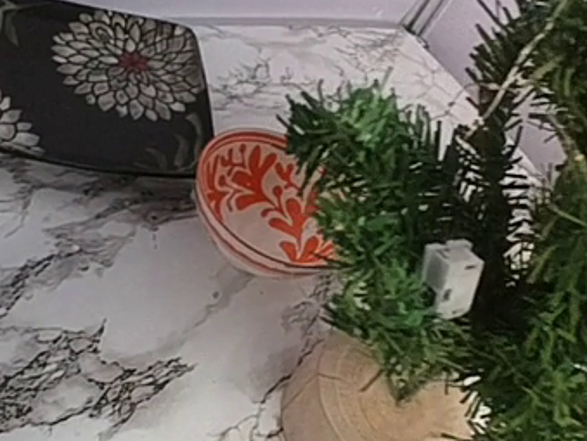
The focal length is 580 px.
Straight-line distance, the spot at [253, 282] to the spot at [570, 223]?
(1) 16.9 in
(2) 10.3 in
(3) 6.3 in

2

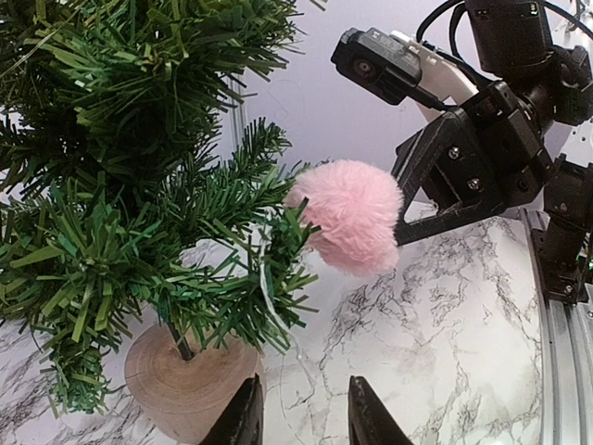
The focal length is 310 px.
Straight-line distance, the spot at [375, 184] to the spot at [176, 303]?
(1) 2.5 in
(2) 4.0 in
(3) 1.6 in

2

